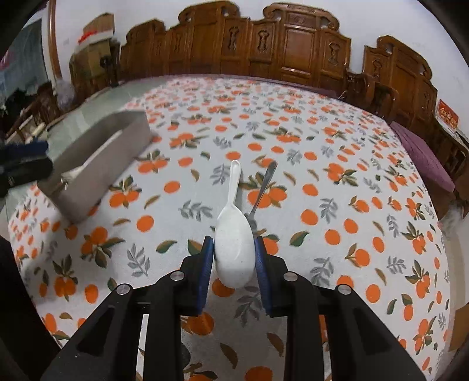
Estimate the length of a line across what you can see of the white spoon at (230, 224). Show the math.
Real size ≈ 2.3 cm
Edge pixels: (216, 224), (248, 224)
Apparent size = 248 - 216 = 32 px
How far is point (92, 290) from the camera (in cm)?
12.3
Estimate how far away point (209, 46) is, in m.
0.997
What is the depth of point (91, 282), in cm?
12.8
